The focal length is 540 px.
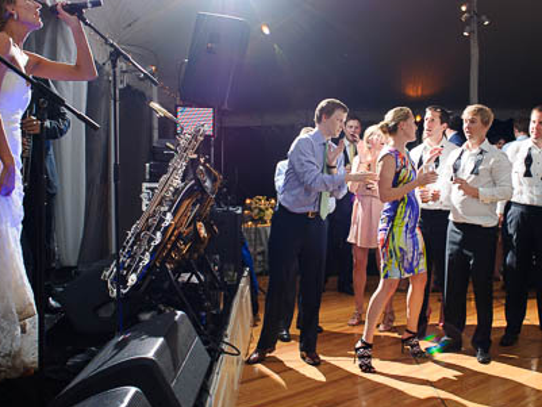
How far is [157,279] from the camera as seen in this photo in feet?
12.4

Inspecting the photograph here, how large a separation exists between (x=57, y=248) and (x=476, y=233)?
361 cm

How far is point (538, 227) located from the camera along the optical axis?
3756mm

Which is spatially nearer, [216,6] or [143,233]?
[143,233]

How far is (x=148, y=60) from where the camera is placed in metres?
6.59

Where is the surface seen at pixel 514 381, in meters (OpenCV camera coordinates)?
(1.44, 1.05, 3.15)

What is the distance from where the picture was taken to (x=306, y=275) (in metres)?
3.51

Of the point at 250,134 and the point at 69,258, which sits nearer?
the point at 69,258

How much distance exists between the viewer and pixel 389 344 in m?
3.96

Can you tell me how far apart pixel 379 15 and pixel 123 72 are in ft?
16.4

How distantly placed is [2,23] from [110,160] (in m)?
3.62

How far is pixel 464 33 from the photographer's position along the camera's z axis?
28.2 feet

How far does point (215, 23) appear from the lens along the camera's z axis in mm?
4509

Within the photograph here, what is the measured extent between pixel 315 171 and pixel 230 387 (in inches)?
51.1

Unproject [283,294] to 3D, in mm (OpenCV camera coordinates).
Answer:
(94, 571, 3564)

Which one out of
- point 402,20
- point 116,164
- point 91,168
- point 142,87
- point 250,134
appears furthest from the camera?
point 250,134

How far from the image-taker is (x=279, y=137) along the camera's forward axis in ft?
36.1

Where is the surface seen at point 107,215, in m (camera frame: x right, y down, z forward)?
(-1.55, 0.10, 5.48)

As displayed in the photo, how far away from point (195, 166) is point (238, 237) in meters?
1.53

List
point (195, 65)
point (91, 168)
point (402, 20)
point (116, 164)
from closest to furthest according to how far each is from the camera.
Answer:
point (116, 164)
point (195, 65)
point (91, 168)
point (402, 20)

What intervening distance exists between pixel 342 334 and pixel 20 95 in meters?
2.92

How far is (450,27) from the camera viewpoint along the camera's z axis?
9330 mm

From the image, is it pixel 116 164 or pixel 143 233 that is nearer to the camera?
pixel 116 164
